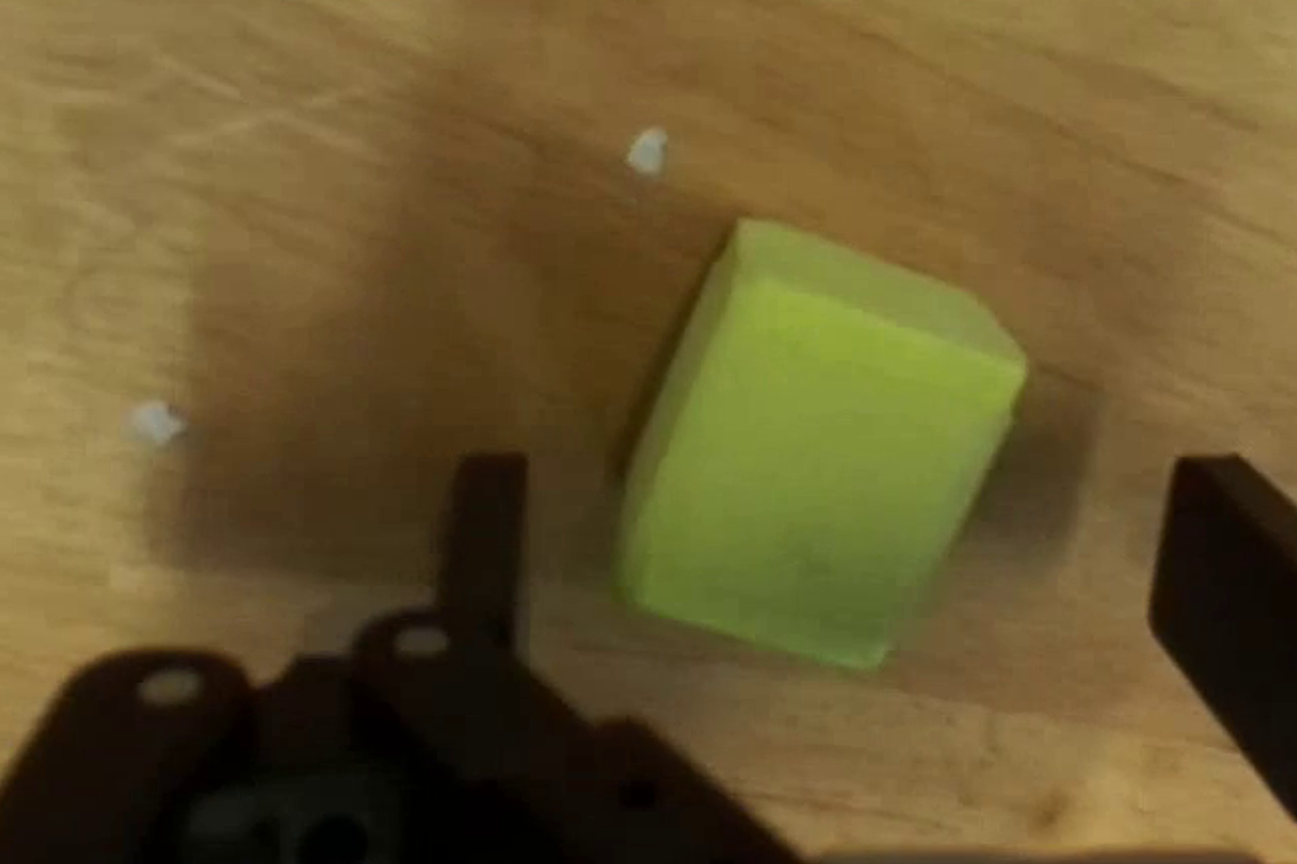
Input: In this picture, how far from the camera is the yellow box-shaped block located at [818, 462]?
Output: It's about 14.6 centimeters away.
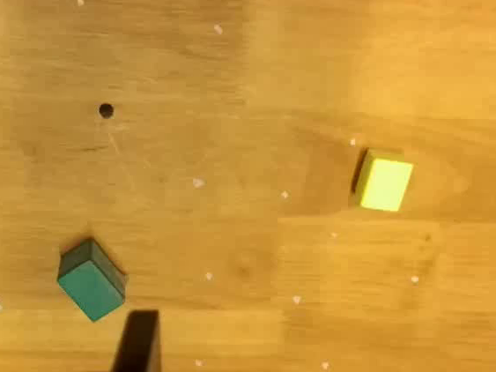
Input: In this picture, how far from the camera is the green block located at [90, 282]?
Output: It's about 42.0 centimeters away.
